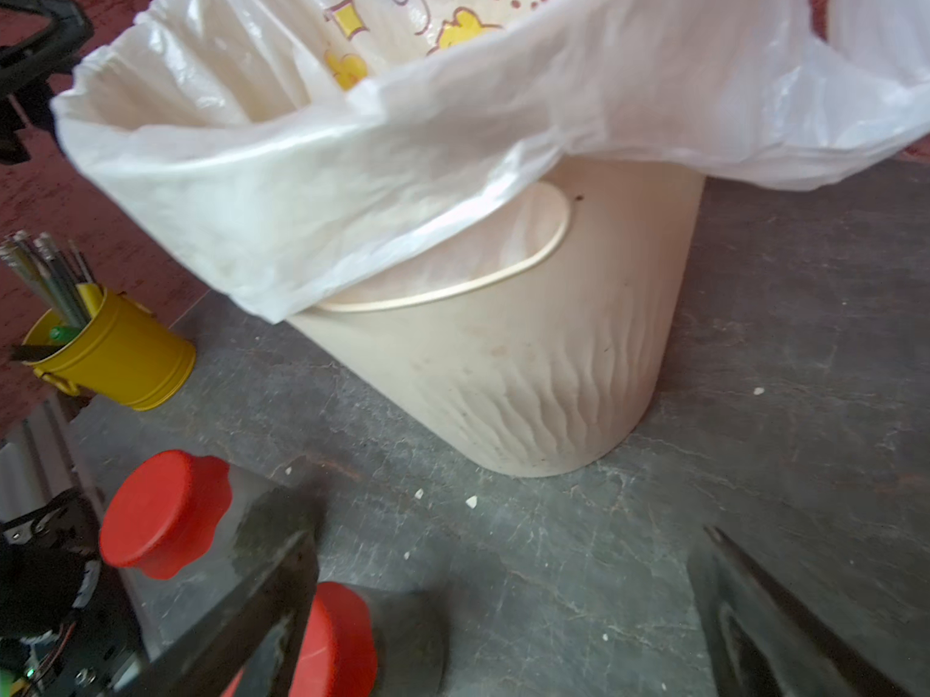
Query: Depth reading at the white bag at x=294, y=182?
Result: 0.092 m
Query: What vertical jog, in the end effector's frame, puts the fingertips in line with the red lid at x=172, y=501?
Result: 0.112 m down
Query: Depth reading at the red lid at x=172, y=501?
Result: 0.248 m
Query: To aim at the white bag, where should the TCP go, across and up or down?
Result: 0.047 m to the left, 0.074 m up
